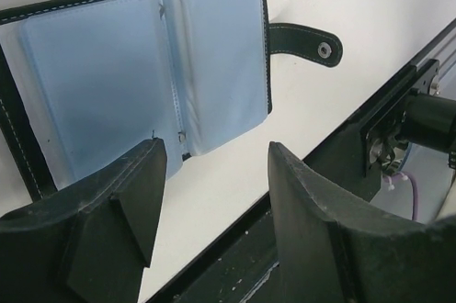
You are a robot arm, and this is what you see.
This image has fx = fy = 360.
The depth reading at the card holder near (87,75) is 0.150 m.
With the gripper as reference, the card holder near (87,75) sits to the left.
